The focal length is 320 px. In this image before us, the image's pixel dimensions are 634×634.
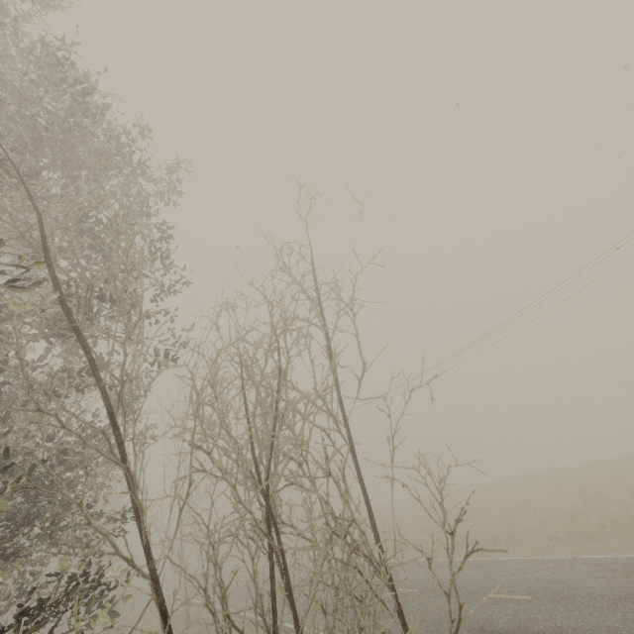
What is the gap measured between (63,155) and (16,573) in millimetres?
14614

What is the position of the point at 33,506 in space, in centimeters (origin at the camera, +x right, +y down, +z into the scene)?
(-612, 409, 683)

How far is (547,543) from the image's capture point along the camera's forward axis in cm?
1441

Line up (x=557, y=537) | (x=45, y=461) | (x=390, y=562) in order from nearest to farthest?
1. (x=45, y=461)
2. (x=557, y=537)
3. (x=390, y=562)

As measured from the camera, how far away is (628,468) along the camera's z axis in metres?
21.0

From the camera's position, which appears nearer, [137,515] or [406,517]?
[137,515]

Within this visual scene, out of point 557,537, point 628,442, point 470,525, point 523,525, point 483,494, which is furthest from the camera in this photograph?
point 628,442

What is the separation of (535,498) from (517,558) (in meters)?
9.80

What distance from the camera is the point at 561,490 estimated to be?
70.4ft

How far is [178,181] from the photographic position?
32.7ft

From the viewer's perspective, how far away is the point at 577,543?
13906 millimetres

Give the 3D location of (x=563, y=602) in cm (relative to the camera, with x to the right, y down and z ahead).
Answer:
(749, 870, 965)

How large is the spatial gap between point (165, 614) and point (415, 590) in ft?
47.2

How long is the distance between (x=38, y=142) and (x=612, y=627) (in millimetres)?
17849

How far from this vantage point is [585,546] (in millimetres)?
13266

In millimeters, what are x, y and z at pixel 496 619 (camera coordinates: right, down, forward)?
(5650, 9510, 9961)

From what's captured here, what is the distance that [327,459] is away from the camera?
4.97m

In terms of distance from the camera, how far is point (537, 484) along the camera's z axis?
25.0 m

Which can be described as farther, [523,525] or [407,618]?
[523,525]

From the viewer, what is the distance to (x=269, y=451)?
532 cm

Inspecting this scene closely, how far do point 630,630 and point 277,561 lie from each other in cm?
920

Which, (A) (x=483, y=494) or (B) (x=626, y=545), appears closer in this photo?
(B) (x=626, y=545)

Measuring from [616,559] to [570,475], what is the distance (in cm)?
1684
